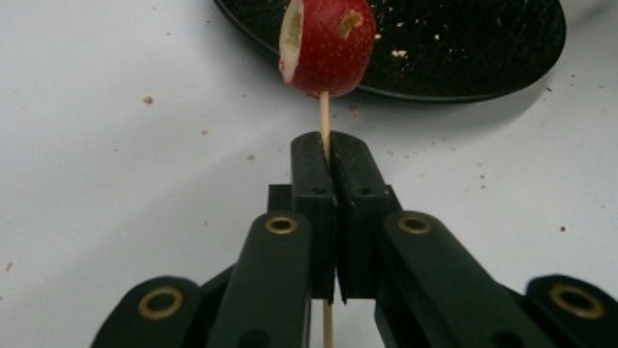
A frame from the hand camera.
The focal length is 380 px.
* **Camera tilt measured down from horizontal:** 58°
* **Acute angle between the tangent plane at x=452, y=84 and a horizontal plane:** 19°
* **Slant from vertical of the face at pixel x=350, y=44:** 35°
